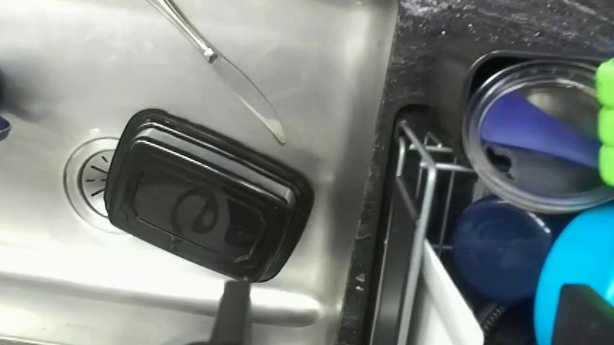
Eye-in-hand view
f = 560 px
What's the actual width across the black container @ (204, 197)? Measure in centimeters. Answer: 14.2 centimeters
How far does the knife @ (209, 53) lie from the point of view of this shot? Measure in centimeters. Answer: Close to 56.3 centimeters.
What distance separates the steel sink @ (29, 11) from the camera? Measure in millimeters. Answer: Maybe 557 millimeters.
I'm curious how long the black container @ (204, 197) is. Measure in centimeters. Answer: 21.2 centimeters end to end.
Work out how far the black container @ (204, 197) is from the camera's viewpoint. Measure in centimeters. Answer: Roughly 59.1 centimeters from the viewpoint.
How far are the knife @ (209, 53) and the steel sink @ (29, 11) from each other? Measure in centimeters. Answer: The distance is about 18.2 centimeters.
